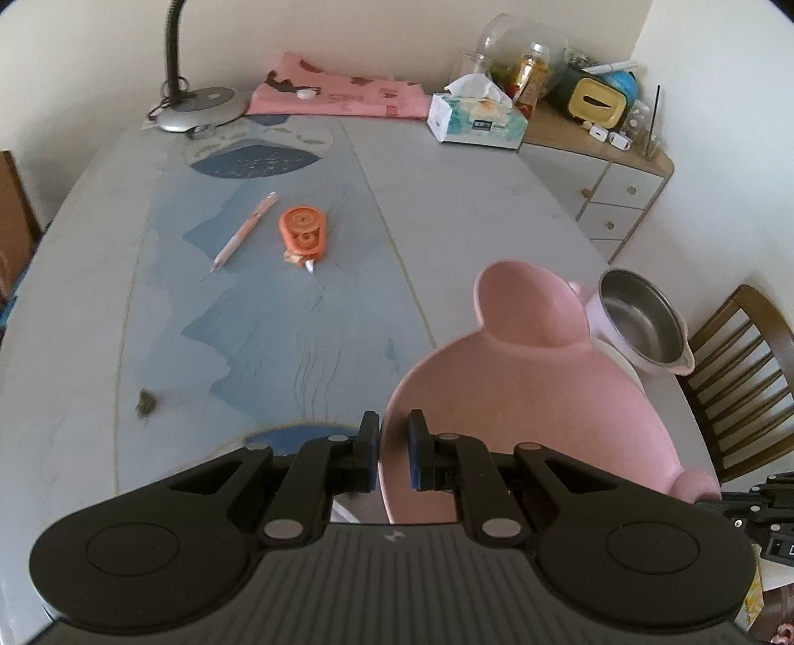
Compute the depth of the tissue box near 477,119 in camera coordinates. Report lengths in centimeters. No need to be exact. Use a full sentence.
The tissue box near 477,119 is at a depth of 54 centimeters.

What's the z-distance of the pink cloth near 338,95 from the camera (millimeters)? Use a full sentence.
In camera coordinates, the pink cloth near 338,95 has a depth of 635 millimeters.

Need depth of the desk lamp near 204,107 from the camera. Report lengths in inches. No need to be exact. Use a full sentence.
The desk lamp near 204,107 has a depth from the camera of 20 inches.

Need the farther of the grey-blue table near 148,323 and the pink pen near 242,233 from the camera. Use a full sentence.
Seen from the camera, of the grey-blue table near 148,323 and the pink pen near 242,233 the further one is the pink pen.

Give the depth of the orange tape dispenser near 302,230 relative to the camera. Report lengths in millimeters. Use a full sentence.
The orange tape dispenser near 302,230 lies at roughly 371 millimeters from the camera.

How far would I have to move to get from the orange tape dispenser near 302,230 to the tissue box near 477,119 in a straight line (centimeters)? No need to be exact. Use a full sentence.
The orange tape dispenser near 302,230 and the tissue box near 477,119 are 38 centimeters apart.

